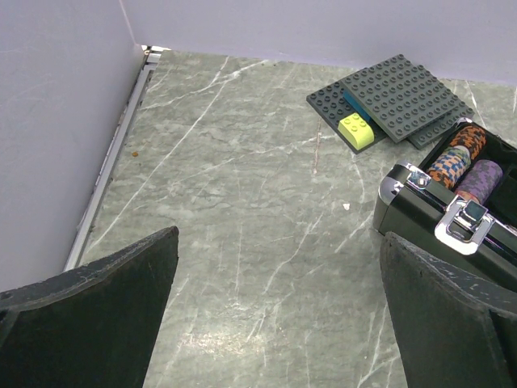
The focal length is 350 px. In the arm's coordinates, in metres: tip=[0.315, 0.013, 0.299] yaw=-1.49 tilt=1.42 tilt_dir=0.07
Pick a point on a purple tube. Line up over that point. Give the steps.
Purple tube: at (480, 182)
Spot straight below the gripper: (270, 339)
Offset right in the image ≈ 0.266 m
Offset up in the image ≈ 0.189 m
Image right, in the arm's axes = (cos(yaw), sin(yaw)) = (cos(-1.49), sin(-1.49)) = (0.081, -0.997)
Image up, in the arm's axes = (-sin(yaw), cos(yaw)) = (0.997, 0.081)
Move = offset right × image right + offset up × image up = 0.266 × (0.081, -0.997) + 0.189 × (0.997, 0.081) = (0.210, -0.250) m
New position = tip + move = (0.315, 0.013) + (0.210, -0.250) = (0.525, -0.237) m
Distance to move = √(0.210² + (-0.250)²) = 0.326 m
Lined up before the move (within 0.02 m)? 0.326 ≥ 0.02, so no
